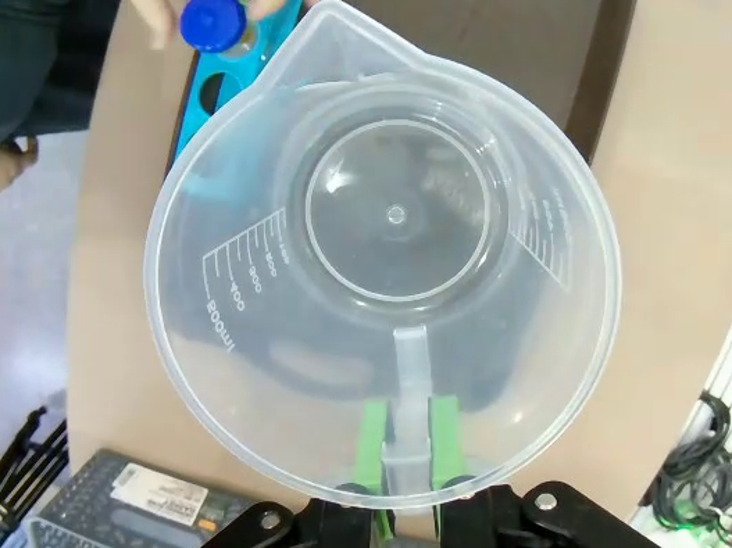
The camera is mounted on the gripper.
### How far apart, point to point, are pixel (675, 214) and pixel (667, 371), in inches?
5.8in

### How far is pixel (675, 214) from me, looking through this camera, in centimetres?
36.5cm

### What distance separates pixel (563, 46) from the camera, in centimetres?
32.9cm

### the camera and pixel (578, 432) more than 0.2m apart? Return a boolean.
true

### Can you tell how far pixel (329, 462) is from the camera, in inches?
4.3in

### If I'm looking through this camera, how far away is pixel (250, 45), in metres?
0.276m

